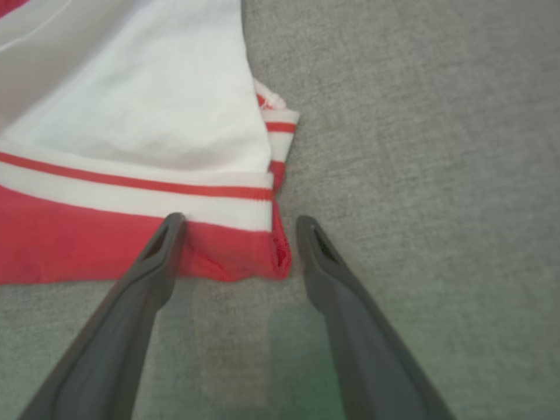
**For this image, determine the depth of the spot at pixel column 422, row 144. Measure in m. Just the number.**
0.100

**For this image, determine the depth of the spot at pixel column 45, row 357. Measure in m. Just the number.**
0.093

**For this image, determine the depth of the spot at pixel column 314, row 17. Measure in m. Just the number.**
0.119

